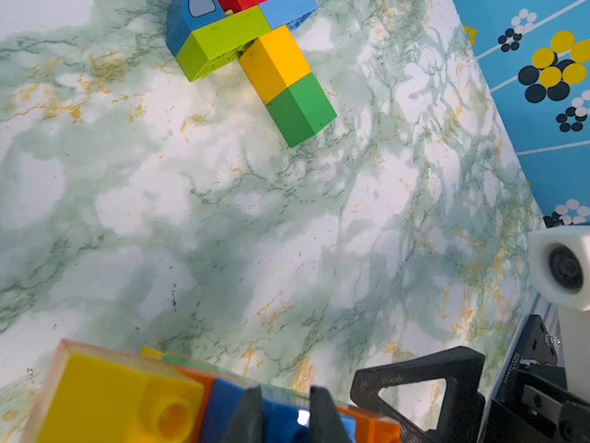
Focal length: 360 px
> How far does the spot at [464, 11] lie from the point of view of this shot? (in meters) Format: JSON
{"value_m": 0.575}
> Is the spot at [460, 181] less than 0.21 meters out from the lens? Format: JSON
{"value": false}
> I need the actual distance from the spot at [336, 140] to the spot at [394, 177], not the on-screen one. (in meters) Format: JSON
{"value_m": 0.081}
